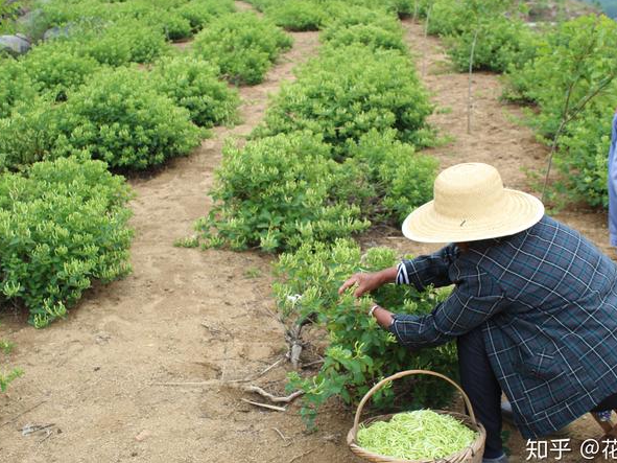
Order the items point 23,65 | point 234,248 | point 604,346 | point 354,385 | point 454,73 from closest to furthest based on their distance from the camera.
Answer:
point 604,346 → point 354,385 → point 234,248 → point 23,65 → point 454,73

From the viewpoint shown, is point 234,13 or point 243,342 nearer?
point 243,342

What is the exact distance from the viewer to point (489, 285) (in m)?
2.74

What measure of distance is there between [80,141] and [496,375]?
4.93 meters

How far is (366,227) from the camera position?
5374mm

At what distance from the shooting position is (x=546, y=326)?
2.77 m

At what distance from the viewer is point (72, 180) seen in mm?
5448

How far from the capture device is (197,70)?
8.70 meters

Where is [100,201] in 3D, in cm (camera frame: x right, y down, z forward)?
(-141, -21, 499)

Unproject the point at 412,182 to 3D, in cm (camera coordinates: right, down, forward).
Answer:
(80, -37, 561)

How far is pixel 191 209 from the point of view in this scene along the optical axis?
243 inches

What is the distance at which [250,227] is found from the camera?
5247 millimetres

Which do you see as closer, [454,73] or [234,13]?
[454,73]

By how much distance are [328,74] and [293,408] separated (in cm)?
498

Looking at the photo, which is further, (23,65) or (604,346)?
(23,65)

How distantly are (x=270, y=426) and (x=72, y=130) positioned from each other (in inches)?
170

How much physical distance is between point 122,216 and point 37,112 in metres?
2.45

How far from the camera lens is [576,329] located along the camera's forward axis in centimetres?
276

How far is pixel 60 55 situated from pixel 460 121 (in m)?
5.10

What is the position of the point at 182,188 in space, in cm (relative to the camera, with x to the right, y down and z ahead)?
(-115, -39, 669)

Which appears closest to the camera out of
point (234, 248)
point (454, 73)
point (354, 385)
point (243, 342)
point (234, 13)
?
point (354, 385)

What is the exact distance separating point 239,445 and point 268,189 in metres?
2.28

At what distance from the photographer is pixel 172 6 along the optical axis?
1551cm
